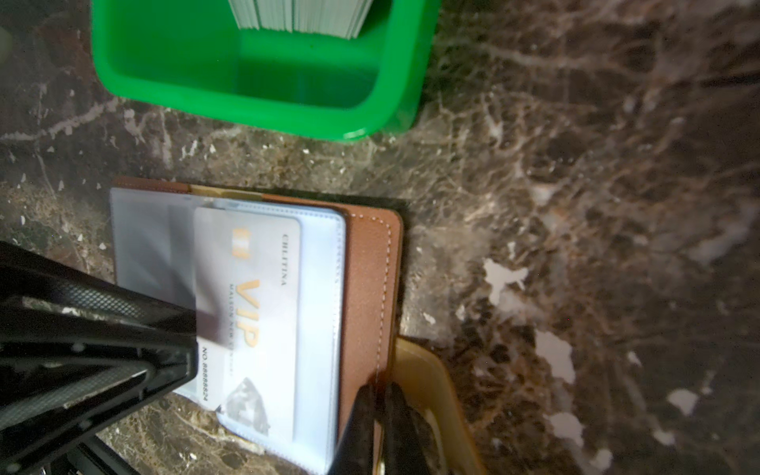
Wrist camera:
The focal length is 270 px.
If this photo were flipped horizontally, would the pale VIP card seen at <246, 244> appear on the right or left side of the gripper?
right
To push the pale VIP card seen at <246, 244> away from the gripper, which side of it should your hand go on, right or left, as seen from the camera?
right
